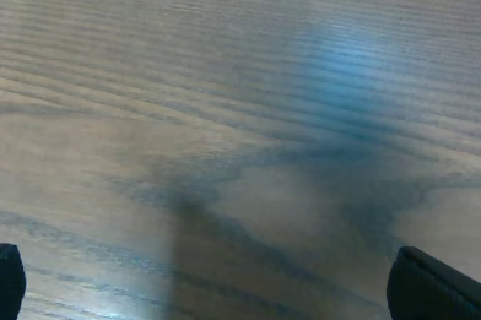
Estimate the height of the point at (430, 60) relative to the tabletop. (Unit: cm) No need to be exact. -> About 0 cm.
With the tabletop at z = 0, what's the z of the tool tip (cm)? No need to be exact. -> About 10 cm.
